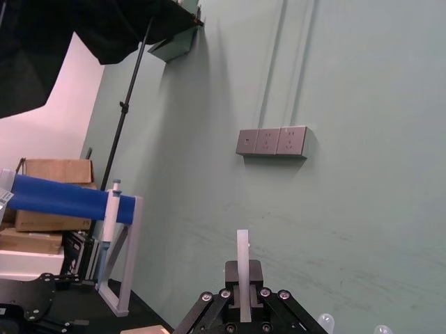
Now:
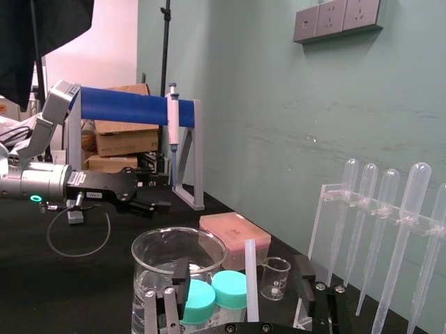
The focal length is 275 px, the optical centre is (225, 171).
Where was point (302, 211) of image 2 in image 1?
hidden
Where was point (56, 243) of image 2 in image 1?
out of view
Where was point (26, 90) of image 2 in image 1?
out of view
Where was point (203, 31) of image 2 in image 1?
[156, 124]
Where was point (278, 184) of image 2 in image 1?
[211, 285]
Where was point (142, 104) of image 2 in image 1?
[80, 197]
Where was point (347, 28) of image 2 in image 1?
[279, 152]
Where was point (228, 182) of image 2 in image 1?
[160, 276]
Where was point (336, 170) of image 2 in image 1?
[266, 277]
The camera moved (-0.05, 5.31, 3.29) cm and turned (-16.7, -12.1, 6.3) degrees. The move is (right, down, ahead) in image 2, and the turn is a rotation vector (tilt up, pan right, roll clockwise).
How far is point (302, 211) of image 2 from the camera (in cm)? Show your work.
Match in image 1: hidden, so can't triangulate
Depth: about 89.3 cm
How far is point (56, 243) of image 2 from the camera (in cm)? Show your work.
Match in image 1: out of view, so can't triangulate
Depth: about 46.9 cm
